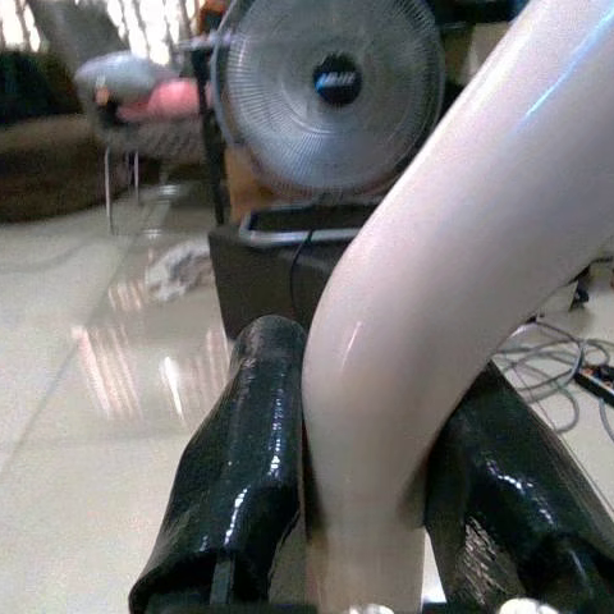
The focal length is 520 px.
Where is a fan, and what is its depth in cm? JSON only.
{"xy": [328, 86], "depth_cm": 91.2}
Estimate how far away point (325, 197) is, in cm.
104.5
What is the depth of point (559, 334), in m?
1.168
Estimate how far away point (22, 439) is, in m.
1.001
